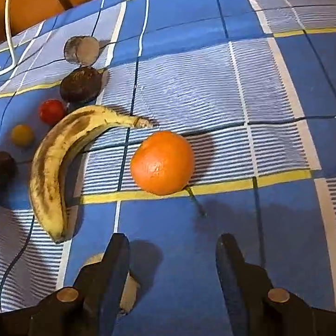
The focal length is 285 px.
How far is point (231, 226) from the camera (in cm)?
16.6
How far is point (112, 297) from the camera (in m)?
0.083
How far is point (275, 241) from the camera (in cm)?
15.2
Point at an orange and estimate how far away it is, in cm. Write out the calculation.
Location: (162, 162)
Edges: (145, 190), (184, 138)
Span in pixels = sqrt((184 - 145)**2 + (190 - 138)**2) = 65 px
Physical span ~ 4.1 cm
Depth = focal length * physical span / span in pixels = 285 * 4.1 / 65 = 18.0 cm
